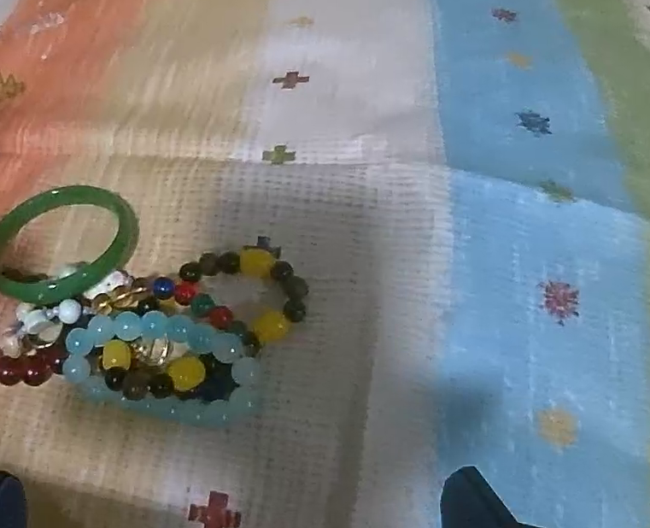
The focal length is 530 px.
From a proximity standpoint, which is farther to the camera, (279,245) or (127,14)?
(127,14)

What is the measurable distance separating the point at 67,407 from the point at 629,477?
246 mm

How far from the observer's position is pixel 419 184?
25.1 centimetres

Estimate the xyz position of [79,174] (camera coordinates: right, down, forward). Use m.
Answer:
(-0.125, -0.050, 0.249)

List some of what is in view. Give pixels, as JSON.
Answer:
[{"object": "light blue bead bracelet", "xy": [159, 375]}, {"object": "green bangle", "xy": [64, 247]}, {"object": "multicoloured bead bracelet", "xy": [244, 290]}]

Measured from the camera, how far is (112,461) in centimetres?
18.2

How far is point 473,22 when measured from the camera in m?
0.332

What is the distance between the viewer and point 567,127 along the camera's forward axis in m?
0.286

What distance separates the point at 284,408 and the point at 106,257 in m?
0.105

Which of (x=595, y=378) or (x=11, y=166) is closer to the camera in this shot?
(x=595, y=378)

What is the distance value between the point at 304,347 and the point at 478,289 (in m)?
0.082

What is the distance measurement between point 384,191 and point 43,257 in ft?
0.541

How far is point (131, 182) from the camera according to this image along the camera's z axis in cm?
24.8

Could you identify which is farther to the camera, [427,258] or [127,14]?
[127,14]

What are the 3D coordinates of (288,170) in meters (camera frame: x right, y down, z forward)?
(-0.017, -0.046, 0.253)

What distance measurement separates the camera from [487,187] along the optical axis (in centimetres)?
25.3

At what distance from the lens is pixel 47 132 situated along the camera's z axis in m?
0.263

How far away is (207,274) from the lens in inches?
8.84
